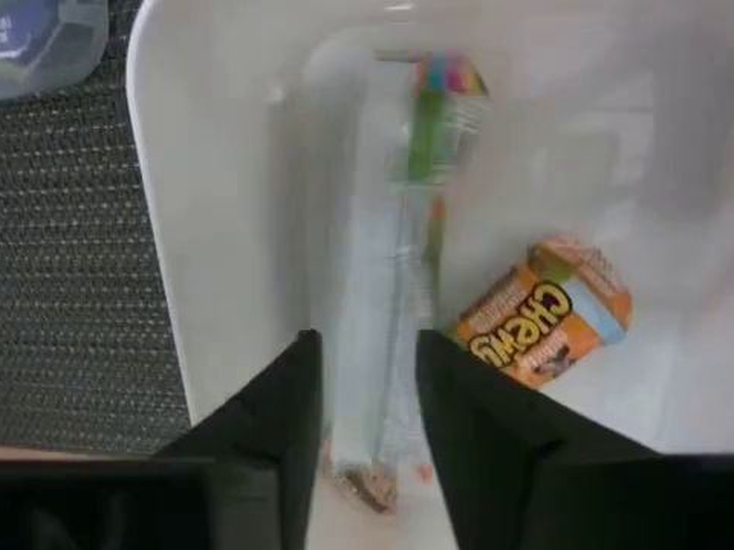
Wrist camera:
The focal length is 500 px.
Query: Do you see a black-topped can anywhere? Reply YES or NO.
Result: NO
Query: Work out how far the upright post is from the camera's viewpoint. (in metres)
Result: I can't find the upright post in this picture.
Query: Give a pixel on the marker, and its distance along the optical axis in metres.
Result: I don't see the marker anywhere in the frame.
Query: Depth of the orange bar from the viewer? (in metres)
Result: Somewhere near 0.151 meters.
